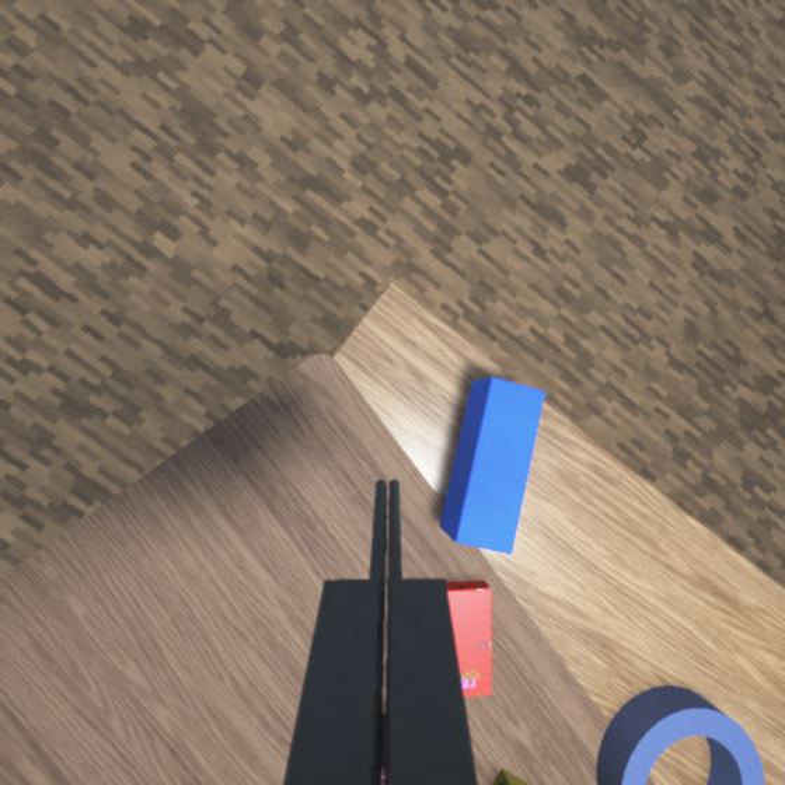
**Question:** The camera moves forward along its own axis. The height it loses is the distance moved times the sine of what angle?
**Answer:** ~81°

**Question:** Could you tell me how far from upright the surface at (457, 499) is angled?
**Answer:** ~1°

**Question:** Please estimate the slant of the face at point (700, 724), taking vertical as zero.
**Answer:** ~90°

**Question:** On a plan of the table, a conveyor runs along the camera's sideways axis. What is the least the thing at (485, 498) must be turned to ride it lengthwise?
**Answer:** ~76°

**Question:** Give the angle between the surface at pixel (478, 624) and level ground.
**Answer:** ~0°

